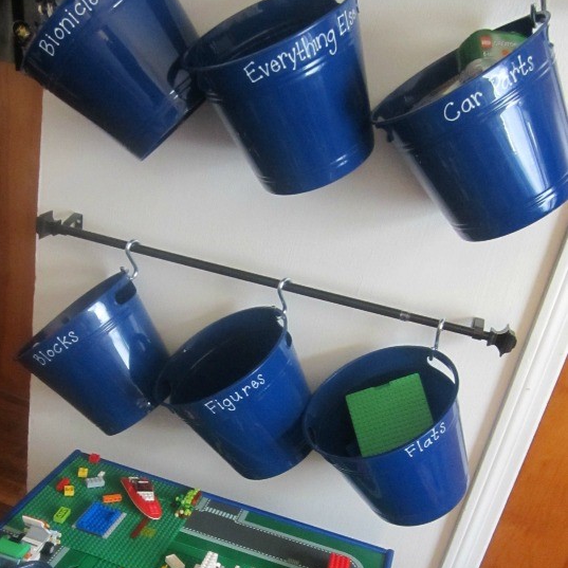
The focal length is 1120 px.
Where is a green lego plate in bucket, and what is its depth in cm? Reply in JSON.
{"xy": [389, 414], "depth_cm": 176.3}
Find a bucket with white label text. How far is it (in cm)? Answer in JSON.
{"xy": [411, 460], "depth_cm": 164.8}
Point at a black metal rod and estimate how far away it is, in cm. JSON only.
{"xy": [311, 292], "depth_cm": 179.7}
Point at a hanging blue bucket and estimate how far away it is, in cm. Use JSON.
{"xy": [292, 84], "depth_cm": 147.7}
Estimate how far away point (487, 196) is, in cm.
151.7
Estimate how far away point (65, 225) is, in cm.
188.0
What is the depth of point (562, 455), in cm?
192.2
